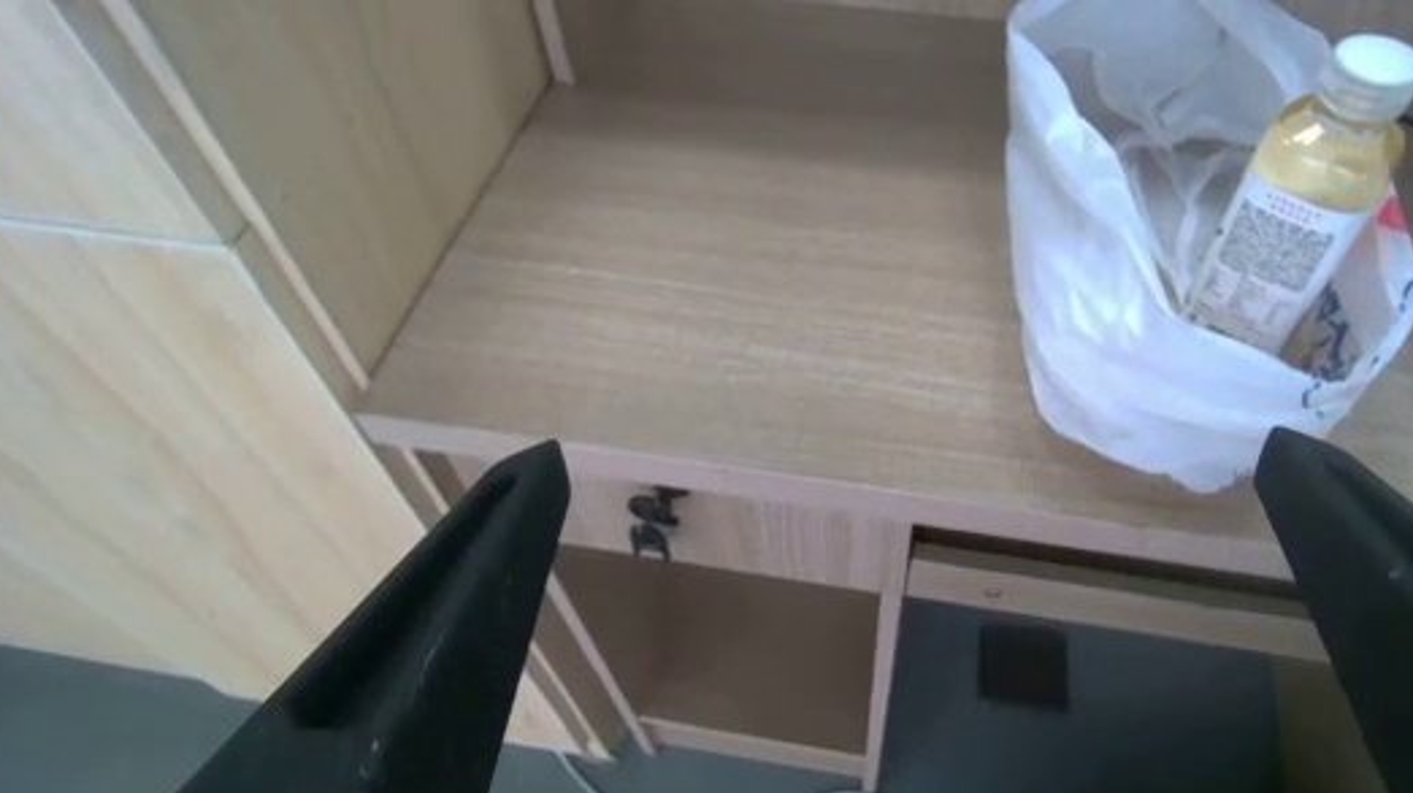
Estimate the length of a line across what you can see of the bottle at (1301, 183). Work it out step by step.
Real size ≈ 5.9 cm
Endpoints: (1255, 160), (1371, 218)
Apparent size = √((1371 - 1255)² + (218 - 160)²) = 130 px
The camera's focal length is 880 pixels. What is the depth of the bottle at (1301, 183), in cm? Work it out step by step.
Depth = focal length · real size / apparent size = 880 · 5.9 / 130 = 39.9 cm
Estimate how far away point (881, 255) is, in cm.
55.1
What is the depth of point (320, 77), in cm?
41.8
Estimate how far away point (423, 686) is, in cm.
8.5
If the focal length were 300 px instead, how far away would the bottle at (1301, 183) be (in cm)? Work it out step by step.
Depth = focal length · real size / apparent size = 300 · 5.9 / 130 = 13.6 cm
